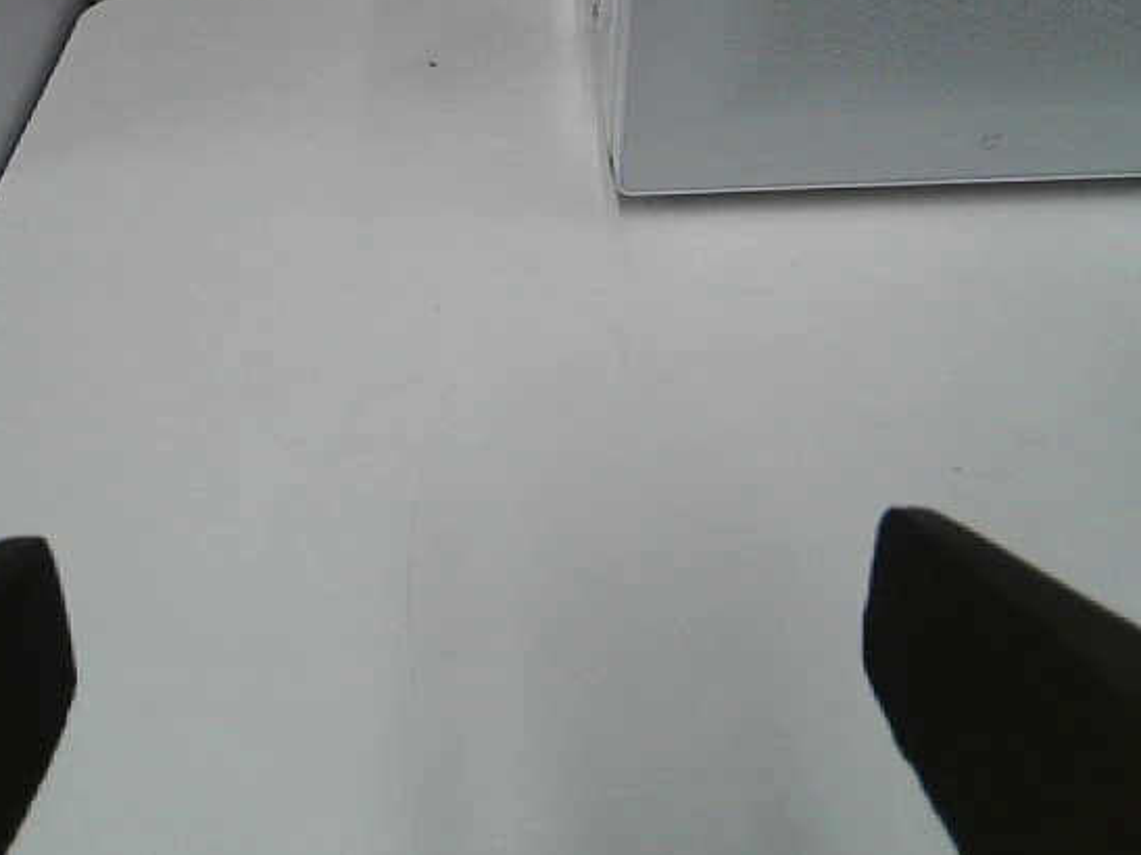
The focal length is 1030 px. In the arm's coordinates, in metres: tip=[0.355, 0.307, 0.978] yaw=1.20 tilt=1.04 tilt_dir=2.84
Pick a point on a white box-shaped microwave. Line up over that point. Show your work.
White box-shaped microwave: at (781, 51)
Where the gripper would land: below the image
Error right in the image ≈ 0.125 m
Error up in the image ≈ 0.345 m
Image right, in the arm's axes = (cos(yaw), sin(yaw)) = (cos(1.20), sin(1.20)) = (0.362, 0.932)
Image up, in the arm's axes = (-sin(yaw), cos(yaw)) = (-0.932, 0.362)
Move = error right × image right + error up × image up = 0.125 × (0.362, 0.932) + 0.345 × (-0.932, 0.362) = (-0.276, 0.241) m
New position = tip + move = (0.355, 0.307) + (-0.276, 0.241) = (0.079, 0.548) m
Distance to move = √((-0.276)² + 0.241²) = 0.366 m
Already lined up (within 0.02 m)? 0.366 ≥ 0.02, so no
